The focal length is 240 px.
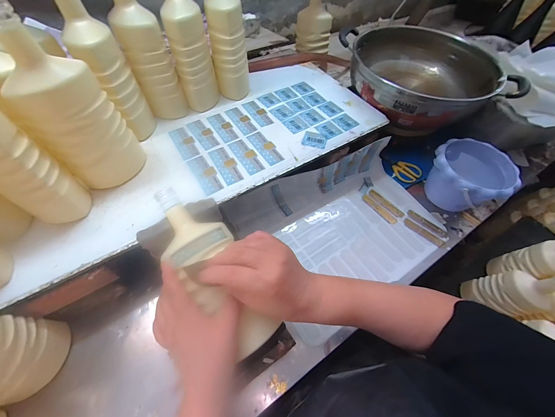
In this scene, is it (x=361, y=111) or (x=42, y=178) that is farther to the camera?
(x=361, y=111)

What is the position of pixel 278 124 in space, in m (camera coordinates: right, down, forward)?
(0.001, -0.180, 0.510)

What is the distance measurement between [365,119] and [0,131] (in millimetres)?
571

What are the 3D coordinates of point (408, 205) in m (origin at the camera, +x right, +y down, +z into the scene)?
(0.309, -0.008, 0.563)

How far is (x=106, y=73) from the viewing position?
370mm

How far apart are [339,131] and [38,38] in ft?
1.67

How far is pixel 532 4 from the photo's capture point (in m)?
0.80

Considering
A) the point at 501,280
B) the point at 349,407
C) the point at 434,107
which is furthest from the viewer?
the point at 501,280

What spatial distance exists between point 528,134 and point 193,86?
80.0cm

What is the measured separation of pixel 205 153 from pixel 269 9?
0.71 metres

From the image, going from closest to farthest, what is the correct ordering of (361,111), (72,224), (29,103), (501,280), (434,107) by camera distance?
(29,103)
(72,224)
(434,107)
(361,111)
(501,280)

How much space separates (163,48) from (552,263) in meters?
1.01

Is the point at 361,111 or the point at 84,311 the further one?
the point at 361,111

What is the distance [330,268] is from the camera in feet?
1.54

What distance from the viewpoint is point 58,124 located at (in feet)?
1.02

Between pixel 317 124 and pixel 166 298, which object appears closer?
pixel 166 298

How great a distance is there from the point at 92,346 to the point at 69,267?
0.15m

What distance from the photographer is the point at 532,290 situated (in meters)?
0.54

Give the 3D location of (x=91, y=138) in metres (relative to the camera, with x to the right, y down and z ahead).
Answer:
(-0.268, -0.100, 0.342)

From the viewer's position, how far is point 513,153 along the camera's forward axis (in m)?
0.71

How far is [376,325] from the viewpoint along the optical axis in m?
0.30

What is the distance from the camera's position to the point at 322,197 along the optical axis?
0.57 m

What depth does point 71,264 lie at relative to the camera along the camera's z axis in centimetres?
34.3
